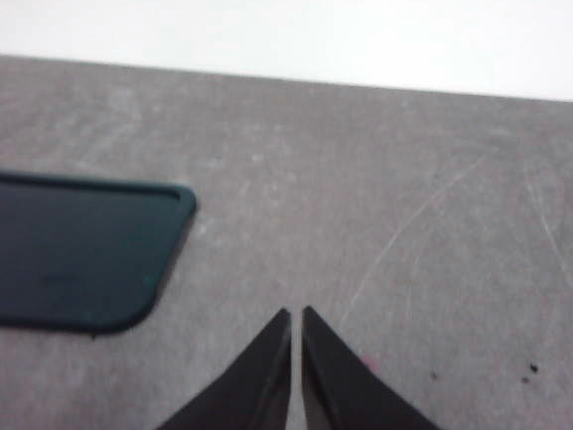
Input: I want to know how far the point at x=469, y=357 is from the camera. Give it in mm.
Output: Close to 262mm.
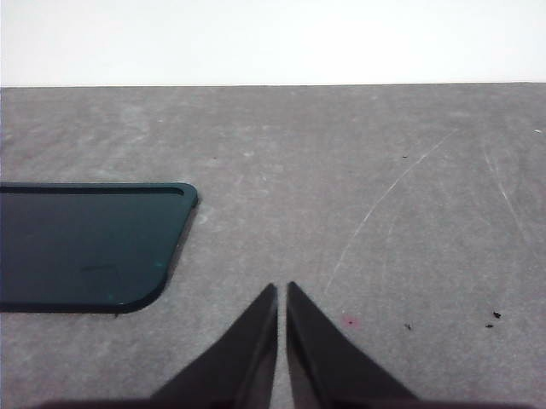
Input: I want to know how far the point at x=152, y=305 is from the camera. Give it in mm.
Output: Close to 268mm.
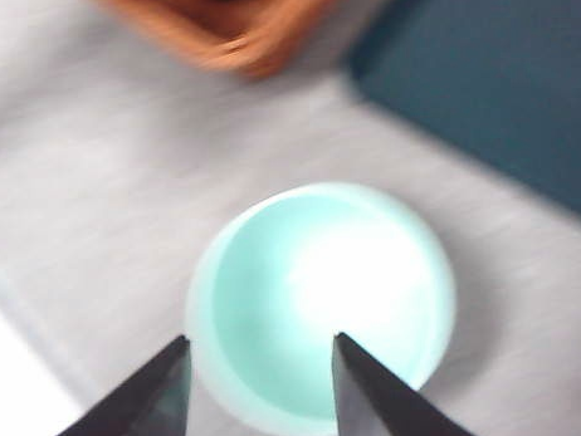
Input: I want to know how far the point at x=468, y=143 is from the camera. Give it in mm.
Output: Close to 332mm.
